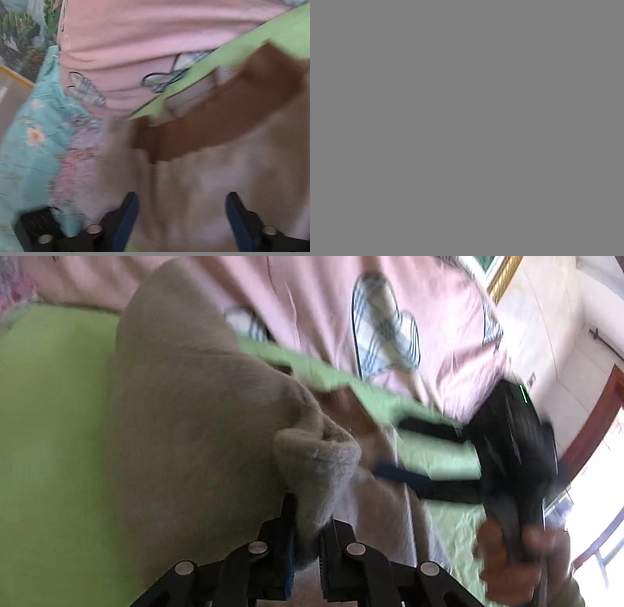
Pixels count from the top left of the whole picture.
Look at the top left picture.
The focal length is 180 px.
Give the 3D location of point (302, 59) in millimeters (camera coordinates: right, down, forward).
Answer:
(155, -82, 131)

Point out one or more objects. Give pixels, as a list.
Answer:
- blue floral blanket [24,156]
- brown band [212,121]

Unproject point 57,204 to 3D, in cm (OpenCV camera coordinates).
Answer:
(-41.9, 30.0, 59.0)

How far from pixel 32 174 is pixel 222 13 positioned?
77.1 centimetres

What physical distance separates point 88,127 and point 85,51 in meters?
0.396

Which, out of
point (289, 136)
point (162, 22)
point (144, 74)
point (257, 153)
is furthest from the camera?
point (144, 74)

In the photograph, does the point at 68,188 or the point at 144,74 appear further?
the point at 68,188

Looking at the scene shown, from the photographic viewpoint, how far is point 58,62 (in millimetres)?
668

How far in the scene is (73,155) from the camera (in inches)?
25.35

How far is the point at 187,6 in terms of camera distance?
0.754 feet

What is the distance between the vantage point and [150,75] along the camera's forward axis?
1.290 ft

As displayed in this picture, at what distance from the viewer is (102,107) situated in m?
0.619

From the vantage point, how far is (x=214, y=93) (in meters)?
0.255

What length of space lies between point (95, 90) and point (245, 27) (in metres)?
0.448

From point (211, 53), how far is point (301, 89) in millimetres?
188

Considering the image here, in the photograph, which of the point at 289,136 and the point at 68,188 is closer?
the point at 289,136

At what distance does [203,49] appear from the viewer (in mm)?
292

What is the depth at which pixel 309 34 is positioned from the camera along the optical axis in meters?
0.131
